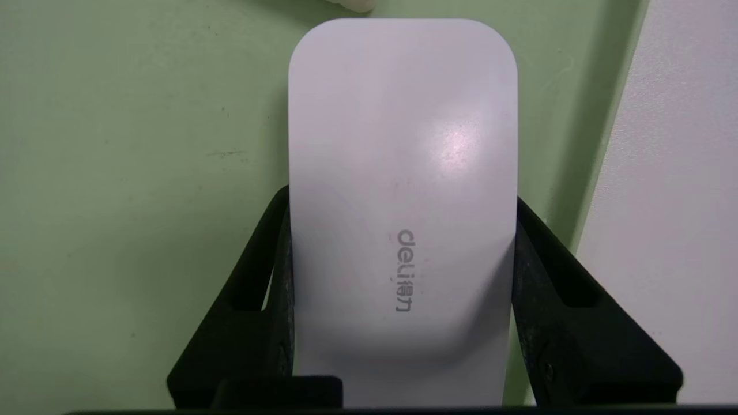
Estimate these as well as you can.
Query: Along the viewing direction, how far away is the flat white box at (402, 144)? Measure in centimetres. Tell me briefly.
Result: Roughly 10.5 centimeters from the viewpoint.
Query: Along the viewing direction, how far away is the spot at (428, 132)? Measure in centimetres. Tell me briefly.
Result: Roughly 10.4 centimeters from the viewpoint.
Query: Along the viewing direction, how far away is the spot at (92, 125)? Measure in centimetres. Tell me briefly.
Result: Roughly 13.1 centimeters from the viewpoint.
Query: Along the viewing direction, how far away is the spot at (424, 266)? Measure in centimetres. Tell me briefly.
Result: Roughly 10.7 centimeters from the viewpoint.
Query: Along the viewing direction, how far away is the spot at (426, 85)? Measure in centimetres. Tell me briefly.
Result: Roughly 10.4 centimeters from the viewpoint.
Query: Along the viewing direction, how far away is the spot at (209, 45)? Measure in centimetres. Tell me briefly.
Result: Roughly 12.7 centimeters from the viewpoint.
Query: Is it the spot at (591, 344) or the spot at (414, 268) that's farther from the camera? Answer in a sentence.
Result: The spot at (414, 268) is farther.
